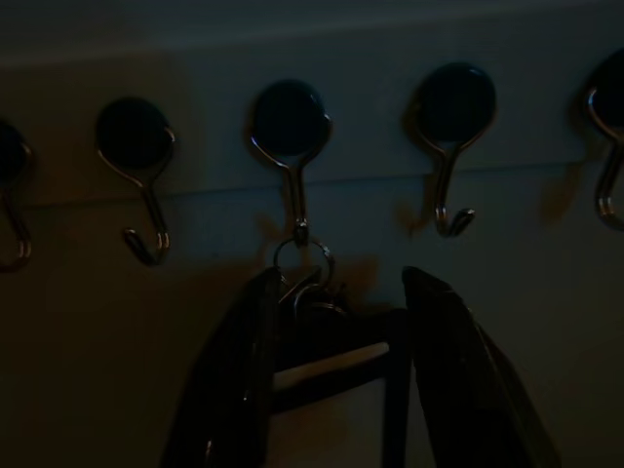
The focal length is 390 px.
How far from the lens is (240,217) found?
121 millimetres

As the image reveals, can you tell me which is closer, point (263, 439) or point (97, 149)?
point (263, 439)

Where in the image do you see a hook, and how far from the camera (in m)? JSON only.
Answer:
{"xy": [290, 166], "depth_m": 0.110}

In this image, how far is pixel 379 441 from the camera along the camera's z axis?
135mm

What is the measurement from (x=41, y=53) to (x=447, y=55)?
4.10 inches

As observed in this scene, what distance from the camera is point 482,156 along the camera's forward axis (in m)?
0.11

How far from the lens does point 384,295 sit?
0.439 feet

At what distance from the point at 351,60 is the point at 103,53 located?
6.4cm

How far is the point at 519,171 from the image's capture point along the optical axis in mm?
115

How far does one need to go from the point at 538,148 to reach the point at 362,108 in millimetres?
52

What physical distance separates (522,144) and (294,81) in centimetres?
6.6

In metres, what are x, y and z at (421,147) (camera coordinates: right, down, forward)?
(0.031, -0.024, 0.109)

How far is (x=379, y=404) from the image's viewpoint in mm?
128

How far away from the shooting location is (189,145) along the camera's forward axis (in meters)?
0.11

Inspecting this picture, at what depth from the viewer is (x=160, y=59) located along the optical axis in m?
0.10

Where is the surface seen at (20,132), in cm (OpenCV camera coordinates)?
(-8.0, -2.8, 10.6)

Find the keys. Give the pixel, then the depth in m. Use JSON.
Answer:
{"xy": [303, 284], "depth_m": 0.127}

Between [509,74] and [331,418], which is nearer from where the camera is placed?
[509,74]

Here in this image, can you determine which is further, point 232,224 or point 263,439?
point 232,224
